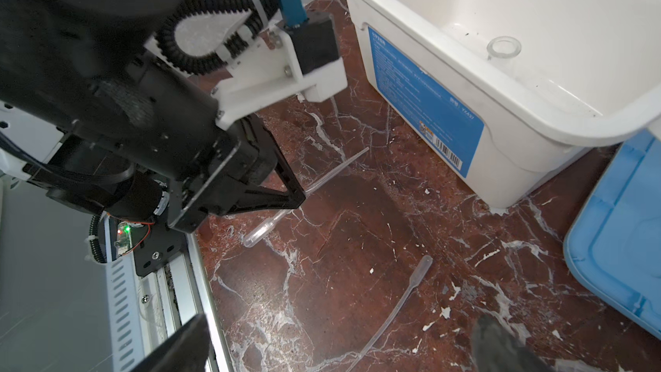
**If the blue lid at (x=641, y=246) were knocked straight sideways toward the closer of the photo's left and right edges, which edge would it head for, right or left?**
right

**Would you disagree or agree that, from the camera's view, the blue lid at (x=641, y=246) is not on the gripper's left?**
agree

